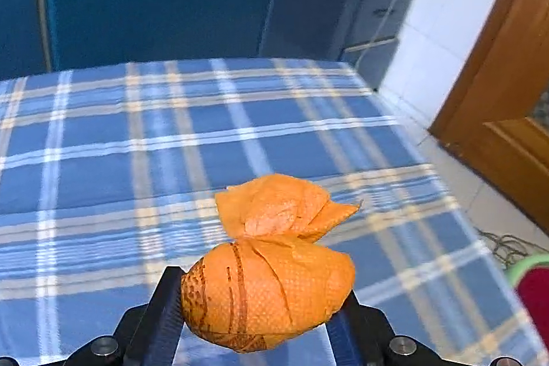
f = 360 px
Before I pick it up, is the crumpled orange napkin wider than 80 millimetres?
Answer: no
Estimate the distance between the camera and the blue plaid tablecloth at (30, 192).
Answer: 214 millimetres
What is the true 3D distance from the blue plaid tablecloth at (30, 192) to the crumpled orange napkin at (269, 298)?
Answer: 200 millimetres
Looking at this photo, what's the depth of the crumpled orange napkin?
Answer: 93 millimetres
